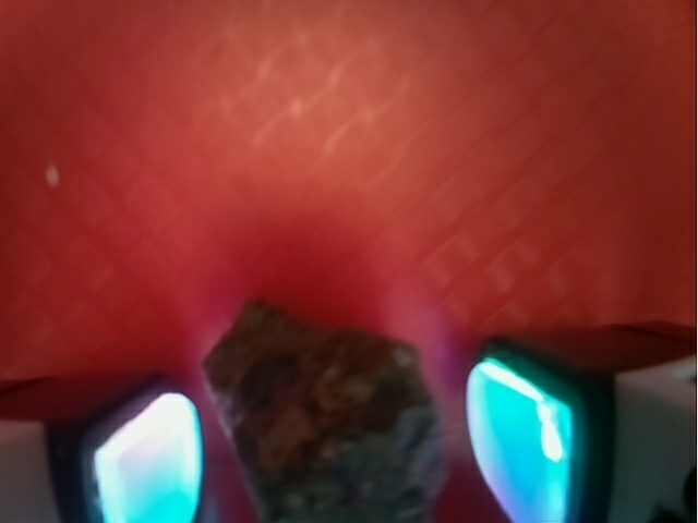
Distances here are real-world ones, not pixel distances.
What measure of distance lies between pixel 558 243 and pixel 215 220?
0.07 meters

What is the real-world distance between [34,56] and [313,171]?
0.196 feet

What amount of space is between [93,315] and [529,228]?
0.09 metres

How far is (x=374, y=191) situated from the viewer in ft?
0.23

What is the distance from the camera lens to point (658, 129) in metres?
0.07

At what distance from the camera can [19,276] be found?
2.67 inches

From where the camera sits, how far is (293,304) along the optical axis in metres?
0.07

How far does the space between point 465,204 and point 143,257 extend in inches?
2.56

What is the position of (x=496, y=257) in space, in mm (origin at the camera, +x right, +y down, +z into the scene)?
(35, -2, 74)

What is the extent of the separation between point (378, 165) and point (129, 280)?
2.14 inches

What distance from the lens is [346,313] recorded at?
0.242 ft

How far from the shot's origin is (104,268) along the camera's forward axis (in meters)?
0.07

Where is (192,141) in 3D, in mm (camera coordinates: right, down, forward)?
(-26, -24, 67)

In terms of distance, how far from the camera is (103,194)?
0.07m

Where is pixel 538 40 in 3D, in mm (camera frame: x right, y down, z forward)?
(43, -47, 69)

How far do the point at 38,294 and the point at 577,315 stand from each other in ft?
0.38

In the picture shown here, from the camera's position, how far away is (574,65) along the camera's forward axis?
0.232 feet

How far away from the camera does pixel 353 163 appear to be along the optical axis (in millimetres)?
70
